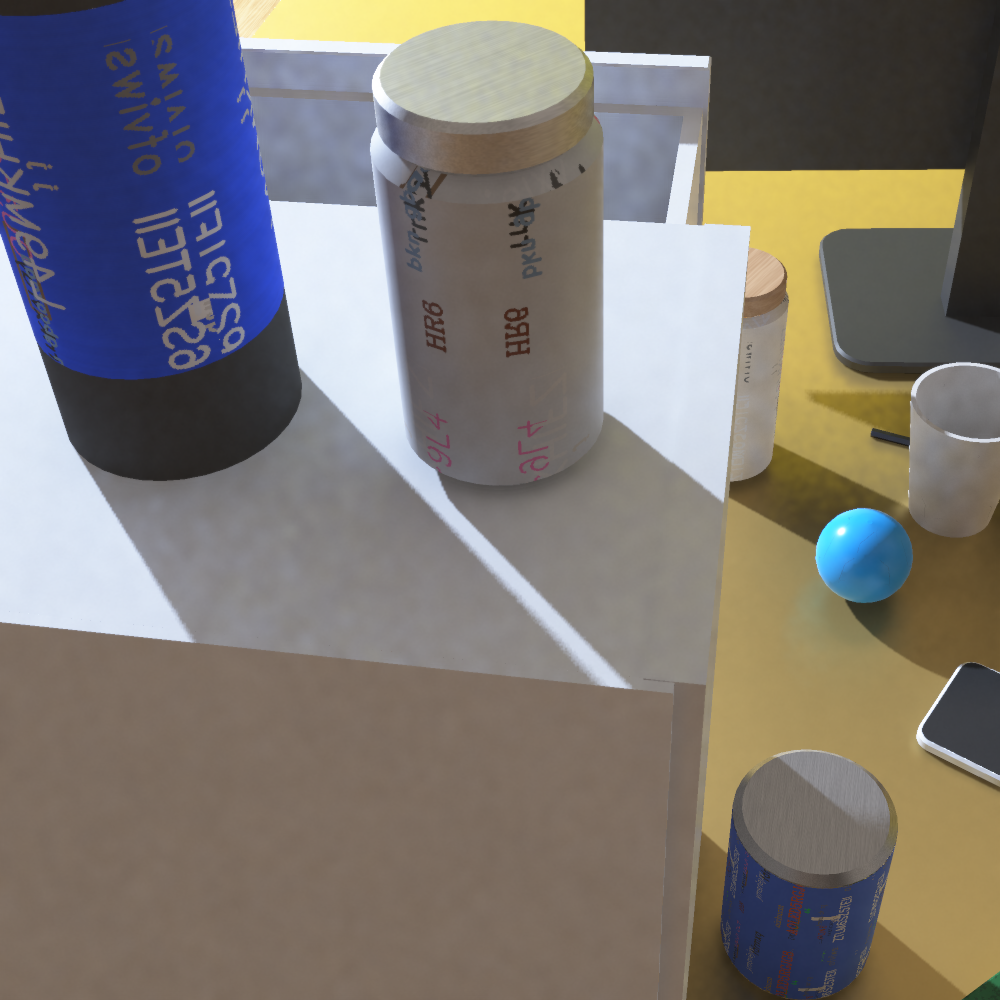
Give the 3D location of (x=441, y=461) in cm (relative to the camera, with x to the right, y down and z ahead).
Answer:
(-1.7, -1.1, 44.0)

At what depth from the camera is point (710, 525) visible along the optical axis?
1.413 ft

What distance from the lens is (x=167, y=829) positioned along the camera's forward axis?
0.48m

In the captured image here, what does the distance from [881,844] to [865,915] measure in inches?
1.68

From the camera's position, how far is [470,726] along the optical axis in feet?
1.36

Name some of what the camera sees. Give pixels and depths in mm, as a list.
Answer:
- can (806,872): 658 mm
- cup (949,461): 898 mm

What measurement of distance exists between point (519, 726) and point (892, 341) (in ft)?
2.44

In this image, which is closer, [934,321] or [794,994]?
[794,994]

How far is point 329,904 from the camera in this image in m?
0.50

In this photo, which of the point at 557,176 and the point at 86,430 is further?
the point at 86,430

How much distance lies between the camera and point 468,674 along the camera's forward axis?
0.40 meters

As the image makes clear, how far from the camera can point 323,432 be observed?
0.47 m

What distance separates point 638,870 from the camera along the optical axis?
1.474ft

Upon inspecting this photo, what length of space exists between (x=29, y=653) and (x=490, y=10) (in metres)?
1.20

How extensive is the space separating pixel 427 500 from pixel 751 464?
567mm

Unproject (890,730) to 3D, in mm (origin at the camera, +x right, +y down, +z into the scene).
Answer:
(220, 130, 845)

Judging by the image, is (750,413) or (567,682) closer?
(567,682)

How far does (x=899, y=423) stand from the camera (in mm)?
1028
